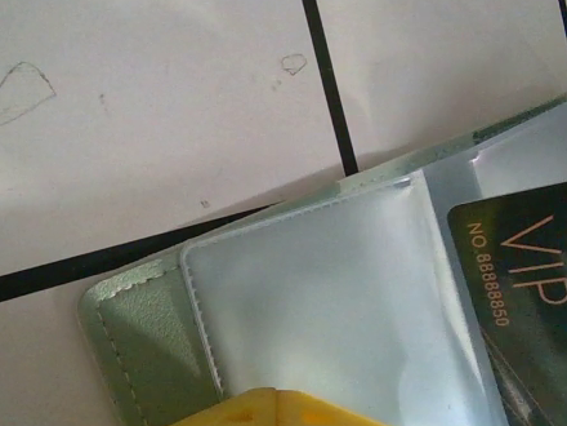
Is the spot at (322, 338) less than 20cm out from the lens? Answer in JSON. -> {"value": true}
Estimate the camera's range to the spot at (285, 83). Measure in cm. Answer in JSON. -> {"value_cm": 10.9}
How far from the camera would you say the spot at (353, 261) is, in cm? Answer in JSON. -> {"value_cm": 10.4}
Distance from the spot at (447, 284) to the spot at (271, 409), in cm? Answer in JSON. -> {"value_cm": 5.3}
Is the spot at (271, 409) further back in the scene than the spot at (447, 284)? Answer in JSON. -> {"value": false}
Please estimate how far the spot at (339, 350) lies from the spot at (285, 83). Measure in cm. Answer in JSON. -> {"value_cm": 5.6}
